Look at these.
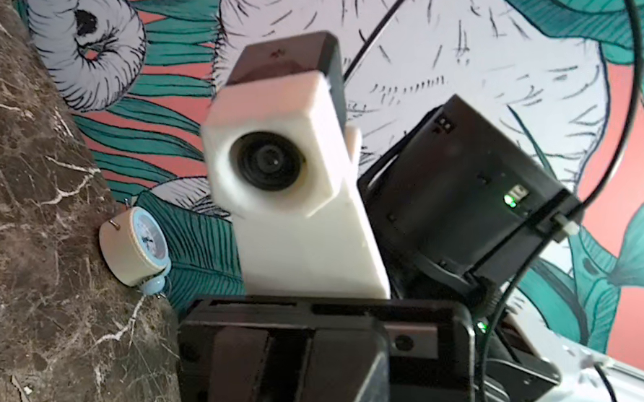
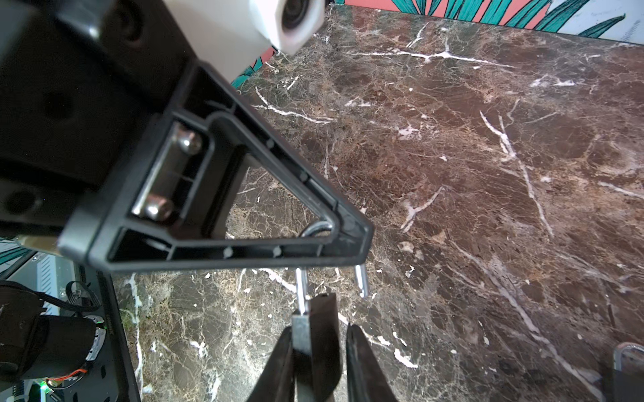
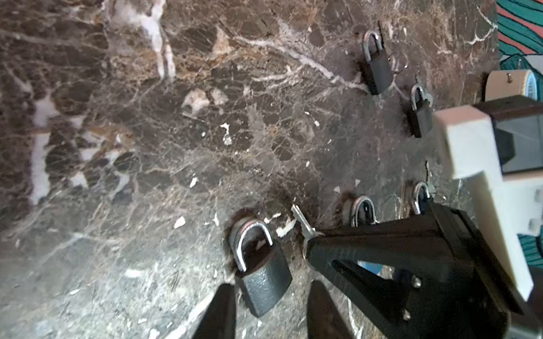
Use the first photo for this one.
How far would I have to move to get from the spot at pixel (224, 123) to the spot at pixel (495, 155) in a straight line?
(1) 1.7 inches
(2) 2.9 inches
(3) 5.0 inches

3

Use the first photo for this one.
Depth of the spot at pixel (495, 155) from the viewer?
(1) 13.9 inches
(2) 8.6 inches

2

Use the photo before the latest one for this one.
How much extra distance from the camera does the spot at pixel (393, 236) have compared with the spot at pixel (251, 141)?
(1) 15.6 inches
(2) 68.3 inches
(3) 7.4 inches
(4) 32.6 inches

3

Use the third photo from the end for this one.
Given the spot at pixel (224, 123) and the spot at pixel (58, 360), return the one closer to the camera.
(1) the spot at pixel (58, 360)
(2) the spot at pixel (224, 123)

2

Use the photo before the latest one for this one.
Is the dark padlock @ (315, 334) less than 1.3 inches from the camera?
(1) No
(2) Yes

1

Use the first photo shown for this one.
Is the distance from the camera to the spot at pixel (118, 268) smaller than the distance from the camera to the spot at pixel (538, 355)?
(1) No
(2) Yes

1

